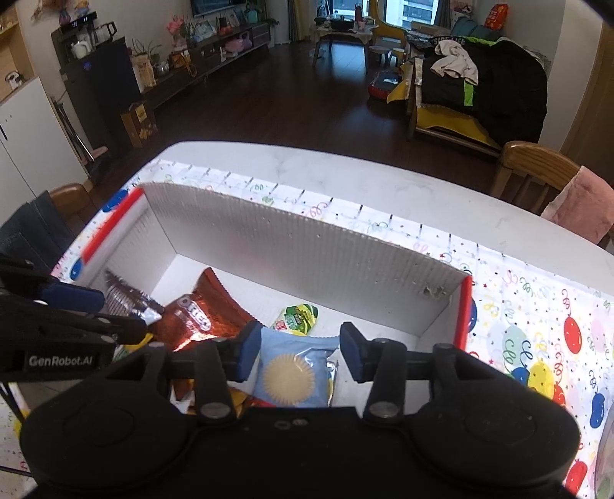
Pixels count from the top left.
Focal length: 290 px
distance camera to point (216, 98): 2215 mm
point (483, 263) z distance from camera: 284 mm
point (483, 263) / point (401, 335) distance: 143 mm
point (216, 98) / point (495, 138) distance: 2264 mm
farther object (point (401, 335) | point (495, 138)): point (495, 138)
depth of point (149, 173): 404 mm
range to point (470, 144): 1456 mm
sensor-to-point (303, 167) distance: 388 mm
